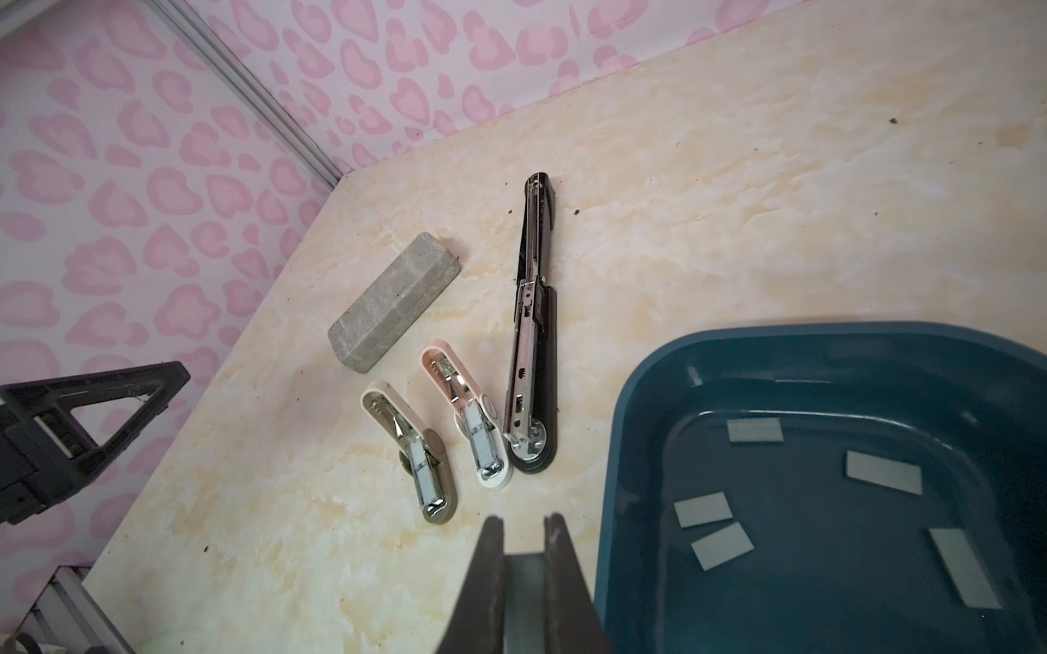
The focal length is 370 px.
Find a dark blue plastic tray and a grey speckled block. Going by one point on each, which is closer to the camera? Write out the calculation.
Dark blue plastic tray: at (932, 396), depth ≈ 16.7 cm
Grey speckled block: at (416, 278), depth ≈ 39.3 cm
Depths: 16.7 < 39.3
Answer: dark blue plastic tray
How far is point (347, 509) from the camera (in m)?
0.32
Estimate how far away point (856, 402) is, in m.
0.19
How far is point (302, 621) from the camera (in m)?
0.29
